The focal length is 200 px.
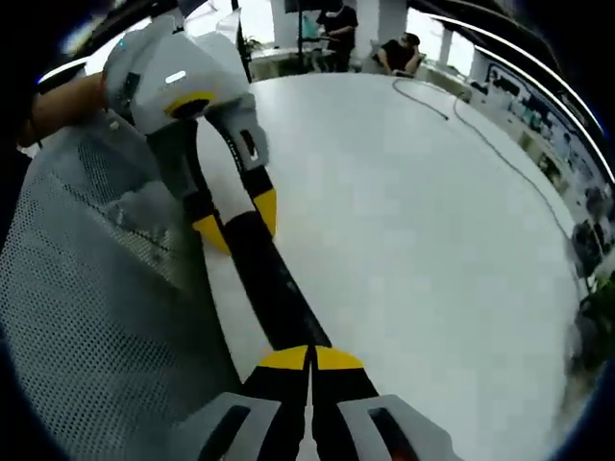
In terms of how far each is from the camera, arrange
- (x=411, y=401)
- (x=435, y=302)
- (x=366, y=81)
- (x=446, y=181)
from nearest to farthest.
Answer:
(x=411, y=401), (x=435, y=302), (x=446, y=181), (x=366, y=81)

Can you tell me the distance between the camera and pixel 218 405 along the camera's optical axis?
46mm

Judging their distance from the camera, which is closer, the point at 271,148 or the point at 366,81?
the point at 271,148

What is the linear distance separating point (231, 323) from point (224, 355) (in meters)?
0.03

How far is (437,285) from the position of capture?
16.9 cm

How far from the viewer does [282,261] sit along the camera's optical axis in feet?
0.58

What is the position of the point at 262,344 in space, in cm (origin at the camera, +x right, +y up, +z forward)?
(-3.7, -7.9, 14.9)

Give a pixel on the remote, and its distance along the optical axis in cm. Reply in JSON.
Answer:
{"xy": [274, 288], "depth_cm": 16.0}

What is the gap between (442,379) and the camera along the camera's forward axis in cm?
12.3

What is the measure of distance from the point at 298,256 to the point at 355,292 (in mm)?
61

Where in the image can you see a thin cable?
(509, 163)

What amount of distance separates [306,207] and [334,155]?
0.11 meters

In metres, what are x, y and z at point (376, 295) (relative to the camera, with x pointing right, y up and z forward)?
(0.059, -0.042, 0.167)

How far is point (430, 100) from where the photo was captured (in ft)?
1.54

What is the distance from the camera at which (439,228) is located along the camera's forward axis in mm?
202

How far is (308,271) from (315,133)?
0.24 metres

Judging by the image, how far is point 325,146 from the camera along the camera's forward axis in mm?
277

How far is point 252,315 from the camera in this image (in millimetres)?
161

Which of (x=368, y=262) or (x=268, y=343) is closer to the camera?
(x=268, y=343)
